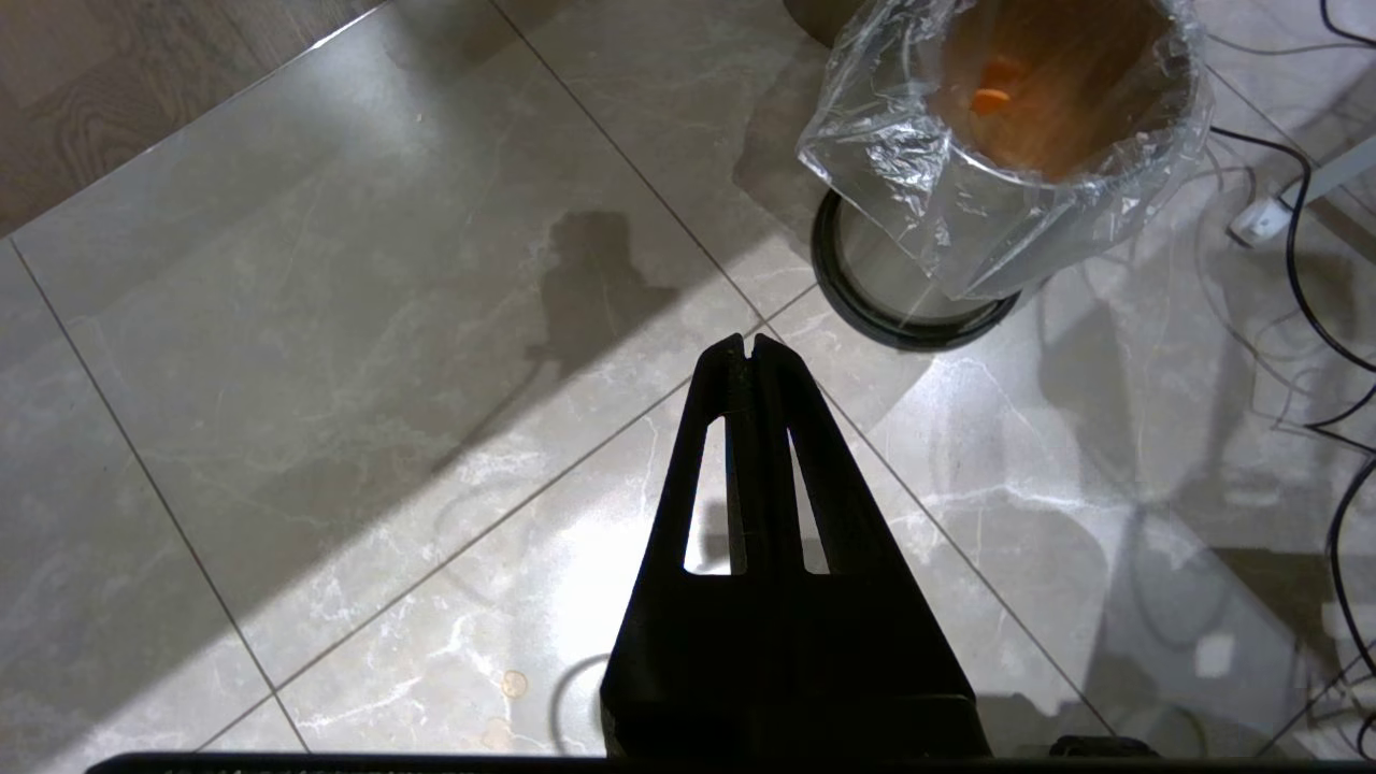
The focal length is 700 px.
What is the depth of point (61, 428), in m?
0.731
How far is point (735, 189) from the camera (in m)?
0.788
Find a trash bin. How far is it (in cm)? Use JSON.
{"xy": [982, 89], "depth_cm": 62.2}
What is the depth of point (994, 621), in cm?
66.9
